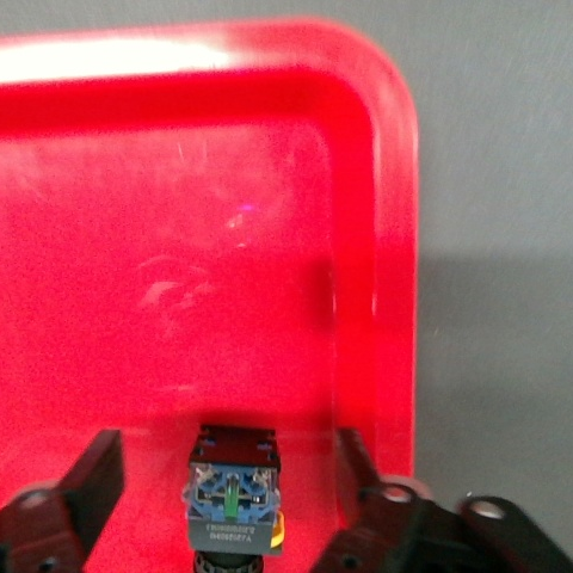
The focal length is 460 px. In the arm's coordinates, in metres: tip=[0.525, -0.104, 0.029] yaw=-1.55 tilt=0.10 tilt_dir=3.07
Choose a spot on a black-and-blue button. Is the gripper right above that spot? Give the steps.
Black-and-blue button: at (234, 493)
Where the gripper would land: (232, 444)
Gap right in the image ≈ 0.001 m
Gap up in the image ≈ -0.015 m
Image right, in the arm's axes = (cos(yaw), sin(yaw)) = (cos(-1.55), sin(-1.55)) = (0.021, -1.000)
Image up, in the arm's axes = (-sin(yaw), cos(yaw)) = (1.000, 0.021)
Move = gap right × image right + gap up × image up = 0.001 × (0.021, -1.000) + (-0.015) × (1.000, 0.021) = (-0.015, -0.001) m
Goal = tip + move = (0.525, -0.104) + (-0.015, -0.001) = (0.510, -0.105) m
Length of the move = √((-0.015)² + (-0.001)²) = 0.015 m
Lined up (within 0.02 m)? 0.015 < 0.02, so yes
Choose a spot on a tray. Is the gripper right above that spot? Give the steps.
Tray: at (389, 240)
Where the gripper would land: (232, 444)
Gap right in the image ≈ 0.056 m
Gap up in the image ≈ 0.079 m
Image right, in the arm's axes = (cos(yaw), sin(yaw)) = (cos(-1.55), sin(-1.55)) = (0.021, -1.000)
Image up, in the arm's axes = (-sin(yaw), cos(yaw)) = (1.000, 0.021)
Move = gap right × image right + gap up × image up = 0.056 × (0.021, -1.000) + 0.079 × (1.000, 0.021) = (0.080, -0.054) m
Goal = tip + move = (0.525, -0.104) + (0.080, -0.054) = (0.605, -0.158) m
Length of the move = √(0.080² + (-0.054)²) = 0.097 m
Lined up (within 0.02 m)? 0.097 ≥ 0.02, so no
